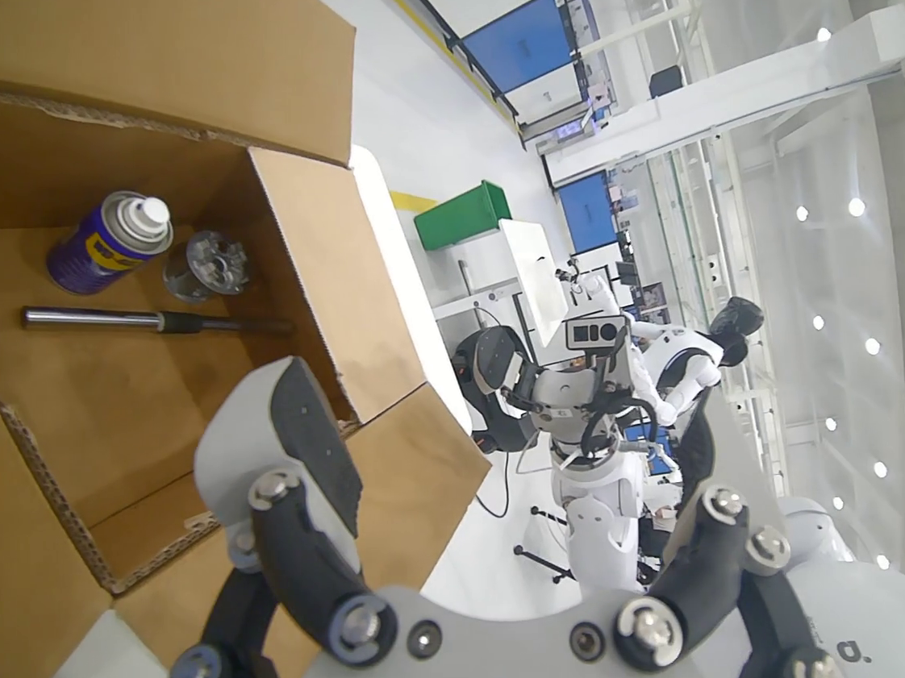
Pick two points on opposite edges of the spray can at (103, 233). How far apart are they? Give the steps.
True size ≈ 4.1 cm
Edge pixels: (90, 212), (128, 272)
Apparent size = √((128 − 90)² + (272 − 212)²) = 71 px
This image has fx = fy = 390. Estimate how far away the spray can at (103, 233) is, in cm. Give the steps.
Distance = focal length × true size / apparent size = 390 × 4.1 / 71 = 22.5 cm
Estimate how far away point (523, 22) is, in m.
3.218
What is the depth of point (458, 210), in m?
2.030
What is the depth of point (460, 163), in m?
3.040
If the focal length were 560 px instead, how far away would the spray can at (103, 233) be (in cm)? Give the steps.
Distance = focal length × true size / apparent size = 560 × 4.1 / 71 = 32.3 cm
